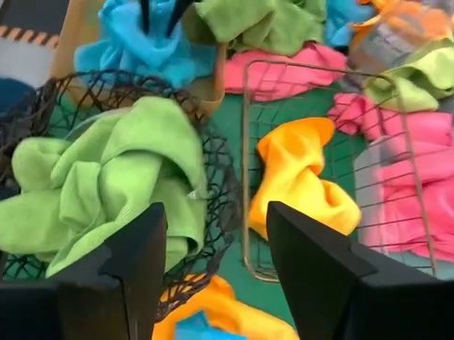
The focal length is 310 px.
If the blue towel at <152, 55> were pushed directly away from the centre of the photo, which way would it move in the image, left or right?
Left
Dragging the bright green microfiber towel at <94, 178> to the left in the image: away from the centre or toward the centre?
Away from the centre
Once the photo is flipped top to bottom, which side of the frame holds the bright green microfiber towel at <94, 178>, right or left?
Left
